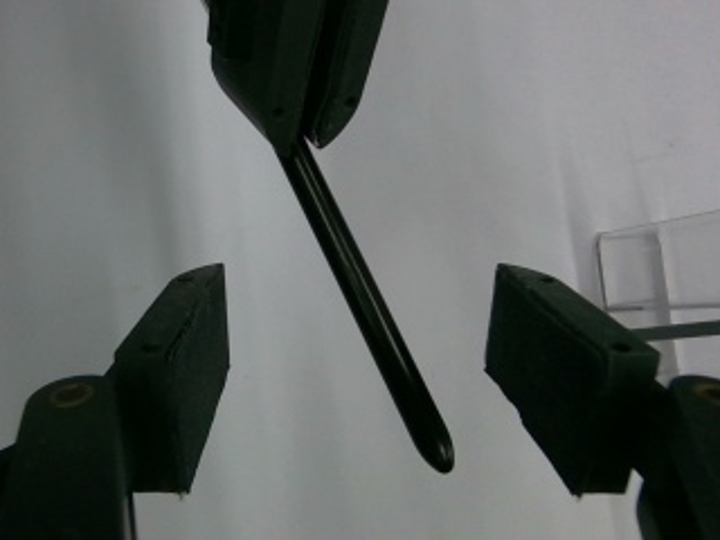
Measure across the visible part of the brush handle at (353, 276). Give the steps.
Real size: about 7.4 cm
Endpoints: (291, 148), (447, 470)
Apparent size = sqrt((447 - 291)^2 + (470 - 148)^2) = 358 px
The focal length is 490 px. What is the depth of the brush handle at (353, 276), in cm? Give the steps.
Depth = focal length * real size / apparent size = 490 * 7.4 / 358 = 10.1 cm
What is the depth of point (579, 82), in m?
0.285
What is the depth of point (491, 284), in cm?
24.1
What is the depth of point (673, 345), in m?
0.237
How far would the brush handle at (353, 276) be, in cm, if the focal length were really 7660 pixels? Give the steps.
Depth = focal length * real size / apparent size = 7660 * 7.4 / 358 = 158.3 cm
